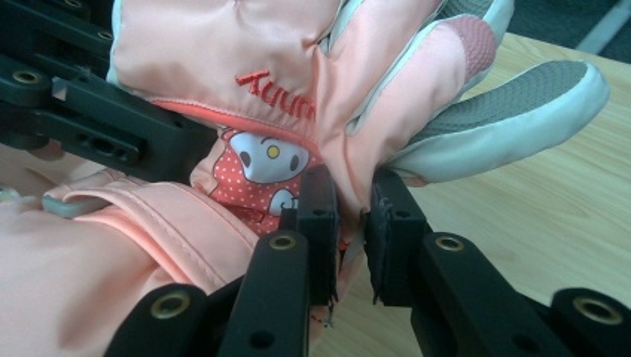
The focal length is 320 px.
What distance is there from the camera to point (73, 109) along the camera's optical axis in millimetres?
92

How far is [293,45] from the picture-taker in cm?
8.7

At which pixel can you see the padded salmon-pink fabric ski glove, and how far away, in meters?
[223, 51], 0.083 meters

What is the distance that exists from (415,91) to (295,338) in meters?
0.067

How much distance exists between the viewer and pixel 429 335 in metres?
0.068

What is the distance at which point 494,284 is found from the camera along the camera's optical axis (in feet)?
0.185

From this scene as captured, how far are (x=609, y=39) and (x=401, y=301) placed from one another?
4.917ft

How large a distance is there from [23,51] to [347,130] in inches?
4.54

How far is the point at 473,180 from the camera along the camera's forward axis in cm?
27.4

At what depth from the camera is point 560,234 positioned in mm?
237

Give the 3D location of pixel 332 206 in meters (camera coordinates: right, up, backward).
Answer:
(0.004, -0.007, -0.079)

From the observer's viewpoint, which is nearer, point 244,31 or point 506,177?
point 244,31

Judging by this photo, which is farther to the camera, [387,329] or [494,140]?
[387,329]

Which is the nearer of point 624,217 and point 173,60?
point 173,60

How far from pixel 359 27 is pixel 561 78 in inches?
2.10

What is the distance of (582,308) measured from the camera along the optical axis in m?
0.053

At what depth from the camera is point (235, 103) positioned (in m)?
0.090

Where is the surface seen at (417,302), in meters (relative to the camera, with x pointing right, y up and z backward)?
(0.024, -0.029, -0.075)
